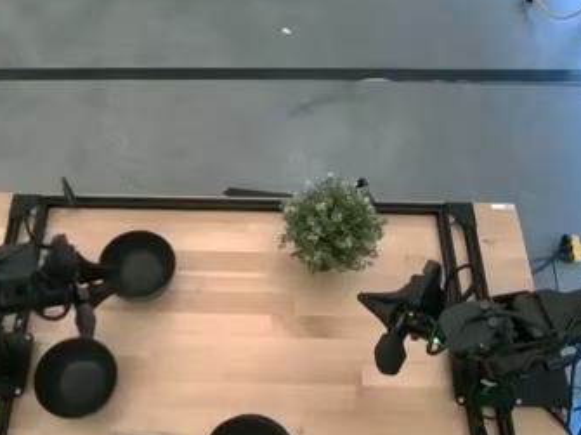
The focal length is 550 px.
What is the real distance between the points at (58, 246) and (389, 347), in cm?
49.8
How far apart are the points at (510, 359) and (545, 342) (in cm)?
19.6
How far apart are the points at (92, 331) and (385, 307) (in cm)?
44.3
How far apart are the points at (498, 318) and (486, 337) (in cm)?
2.8
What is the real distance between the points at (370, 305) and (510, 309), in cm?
19.5
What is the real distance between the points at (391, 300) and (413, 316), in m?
0.095
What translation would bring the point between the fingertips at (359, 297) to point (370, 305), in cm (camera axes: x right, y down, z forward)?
1.1, 1.3, -2.1
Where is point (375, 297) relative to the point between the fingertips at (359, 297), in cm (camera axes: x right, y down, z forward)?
1.9, 0.0, -2.0
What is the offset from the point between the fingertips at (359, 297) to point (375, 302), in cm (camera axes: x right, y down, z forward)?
1.8, 0.8, -2.6
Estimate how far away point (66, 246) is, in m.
0.824
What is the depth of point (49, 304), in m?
0.846
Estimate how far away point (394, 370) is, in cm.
79.5
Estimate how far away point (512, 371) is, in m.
0.902
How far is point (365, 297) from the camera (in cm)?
86.3
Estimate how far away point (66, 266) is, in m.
0.803
